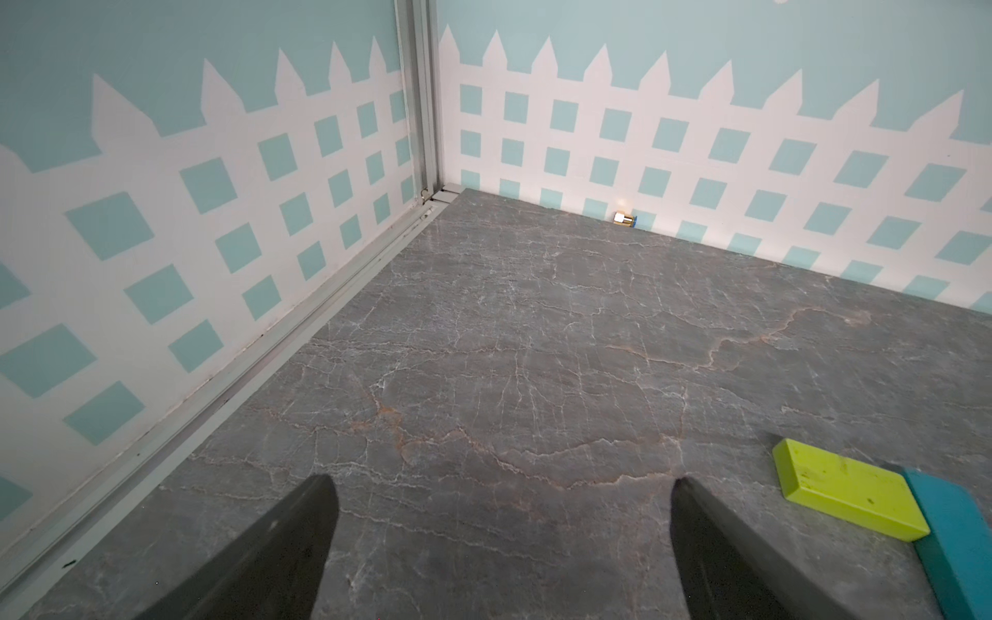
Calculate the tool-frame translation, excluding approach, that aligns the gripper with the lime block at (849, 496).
Right 7.4 in and down 3.3 in
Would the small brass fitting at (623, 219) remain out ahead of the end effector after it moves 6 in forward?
Yes
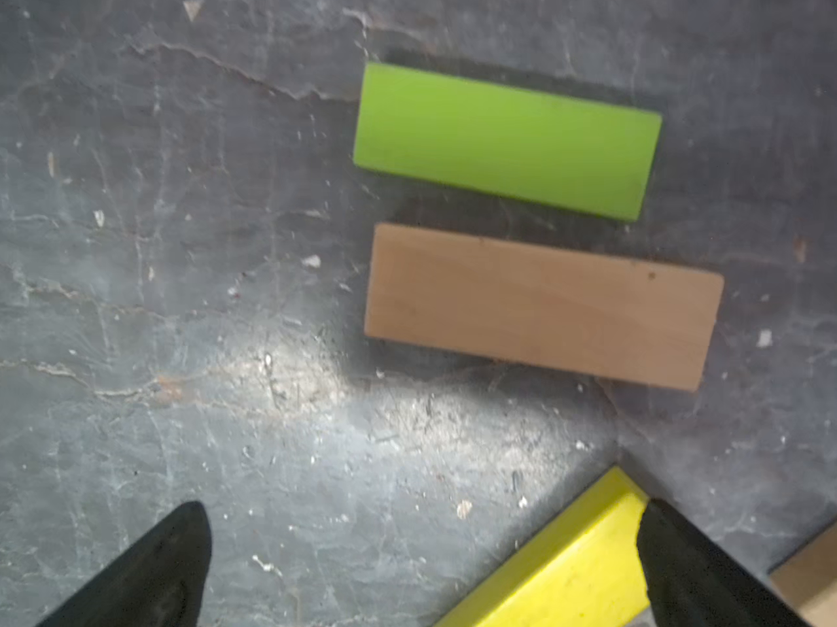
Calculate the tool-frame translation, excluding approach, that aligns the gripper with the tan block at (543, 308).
Right 1.2 in and up 1.2 in
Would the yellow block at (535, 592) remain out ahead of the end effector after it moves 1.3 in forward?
No
